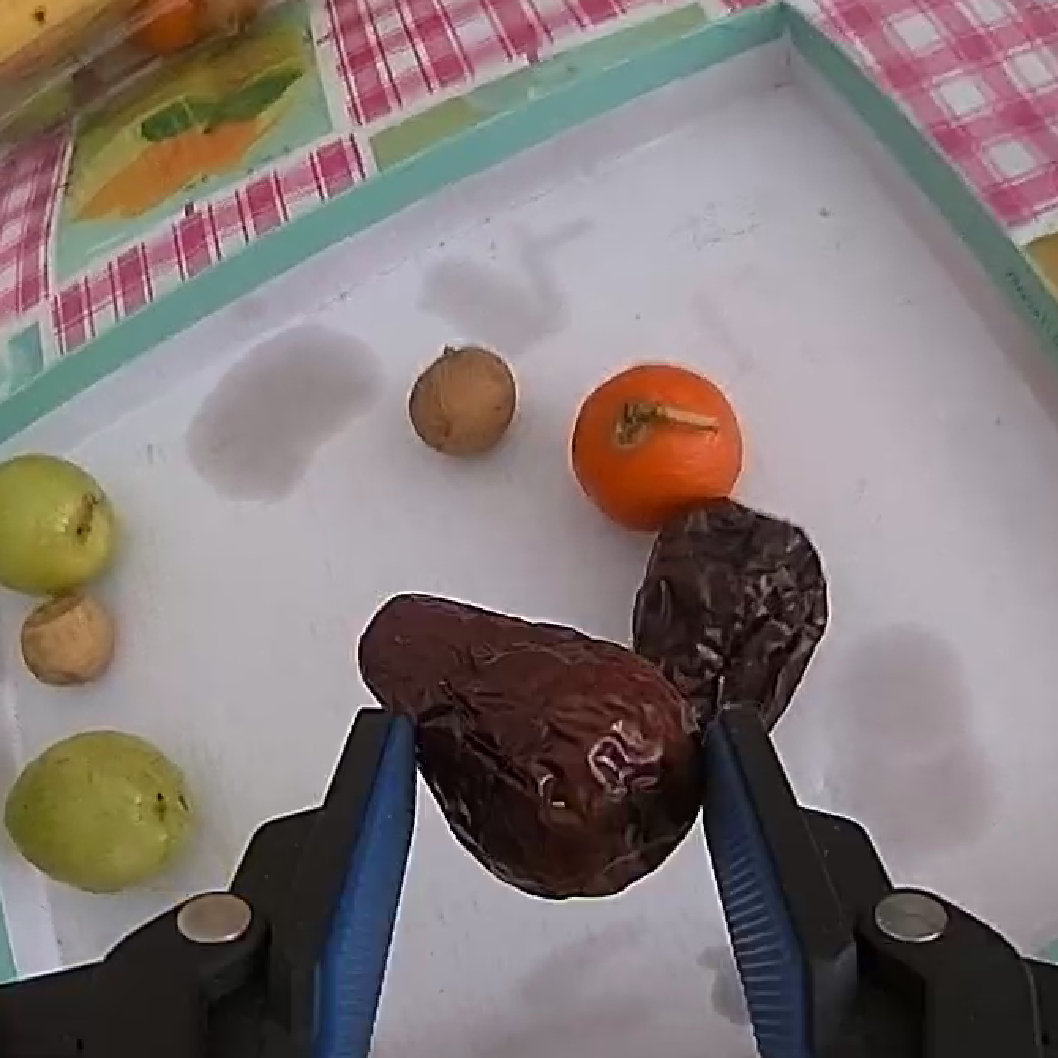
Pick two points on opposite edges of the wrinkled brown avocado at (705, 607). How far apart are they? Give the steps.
Real size ≈ 3.6 cm
Endpoints: (642, 583), (812, 650)
Size in pixels = sqrt((812 - 642)^2 + (650 - 583)^2) = 183 px
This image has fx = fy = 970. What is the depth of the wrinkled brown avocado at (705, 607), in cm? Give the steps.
Depth = focal length * real size / size in pixels = 970 * 3.6 / 183 = 19.1 cm
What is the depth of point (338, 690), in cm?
22.3
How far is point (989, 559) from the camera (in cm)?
19.5
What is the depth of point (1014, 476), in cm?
20.1
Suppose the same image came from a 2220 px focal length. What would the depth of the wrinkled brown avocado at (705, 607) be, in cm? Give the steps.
Depth = focal length * real size / size in pixels = 2220 * 3.6 / 183 = 43.7 cm
